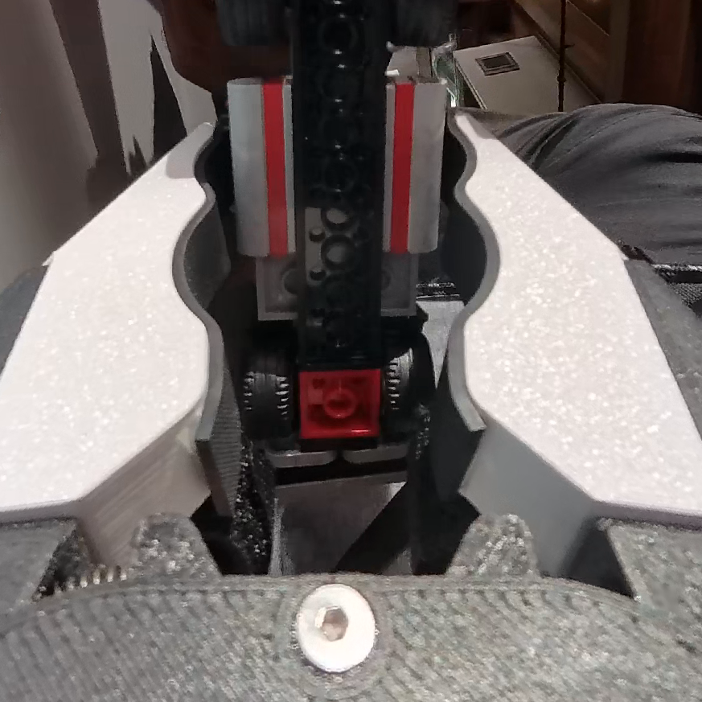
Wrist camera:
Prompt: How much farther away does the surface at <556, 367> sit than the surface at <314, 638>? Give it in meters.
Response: 0.020

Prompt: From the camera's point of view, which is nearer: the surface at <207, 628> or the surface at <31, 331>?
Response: surface at <207, 628>

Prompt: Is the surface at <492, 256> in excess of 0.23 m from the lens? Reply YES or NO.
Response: NO

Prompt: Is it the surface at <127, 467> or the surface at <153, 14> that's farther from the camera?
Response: surface at <153, 14>

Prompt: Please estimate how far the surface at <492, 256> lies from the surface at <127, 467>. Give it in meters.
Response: 0.055

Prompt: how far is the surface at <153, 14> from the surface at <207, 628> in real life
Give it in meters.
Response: 0.256

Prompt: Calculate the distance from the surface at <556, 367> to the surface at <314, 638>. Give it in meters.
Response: 0.040

